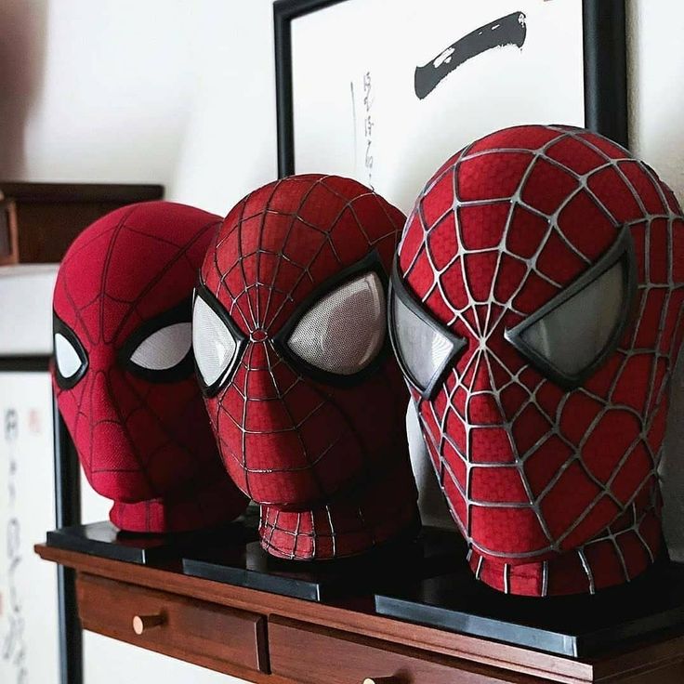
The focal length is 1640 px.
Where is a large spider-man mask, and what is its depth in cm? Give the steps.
Pixel: (307, 365)
Opposite edges: (287, 178), (329, 558)
Span in pixels = sqrt((329 - 287)^2 + (558 - 178)^2) = 382 px
Physical span ≈ 28.5 cm
Depth = focal length * physical span / span in pixels = 1640 * 28.5 / 382 = 122.4 cm
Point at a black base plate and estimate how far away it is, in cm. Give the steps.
Pixel: (324, 571)
Opposite edges: (185, 572), (456, 556)
Span in pixels = sqrt((456 - 185)^2 + (572 - 556)^2) = 271 px
Physical span ≈ 21.1 cm
Depth = focal length * physical span / span in pixels = 1640 * 21.1 / 271 = 127.7 cm
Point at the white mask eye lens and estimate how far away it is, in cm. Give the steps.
Pixel: (580, 324)
Opposite edges: (545, 359), (624, 277)
Span in pixels = sqrt((624 - 545)^2 + (359 - 277)^2) = 114 px
Physical span ≈ 7.3 cm
Depth = focal length * physical span / span in pixels = 1640 * 7.3 / 114 = 105.0 cm
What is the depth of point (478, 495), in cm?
108.9
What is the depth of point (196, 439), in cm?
140.0
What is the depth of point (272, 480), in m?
1.218
